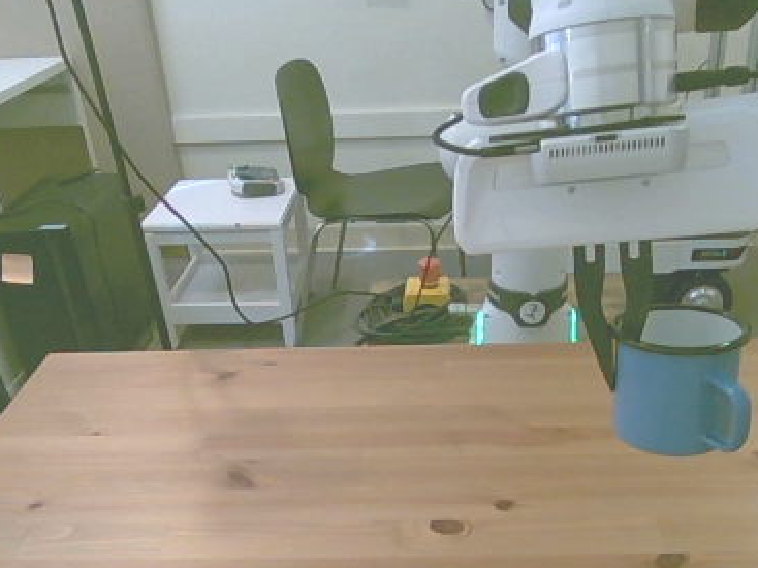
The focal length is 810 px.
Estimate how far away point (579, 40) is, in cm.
45.8
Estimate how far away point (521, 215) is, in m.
0.518
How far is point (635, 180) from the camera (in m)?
0.497
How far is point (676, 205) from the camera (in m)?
0.495
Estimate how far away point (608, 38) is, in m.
0.453
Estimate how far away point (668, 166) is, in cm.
49.2
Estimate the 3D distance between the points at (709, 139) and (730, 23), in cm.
12.0
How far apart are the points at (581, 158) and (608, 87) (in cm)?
5.0
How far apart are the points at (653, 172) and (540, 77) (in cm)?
9.0
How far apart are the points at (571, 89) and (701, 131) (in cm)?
8.2
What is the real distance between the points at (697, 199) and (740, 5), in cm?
14.3
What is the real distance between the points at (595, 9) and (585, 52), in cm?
2.3
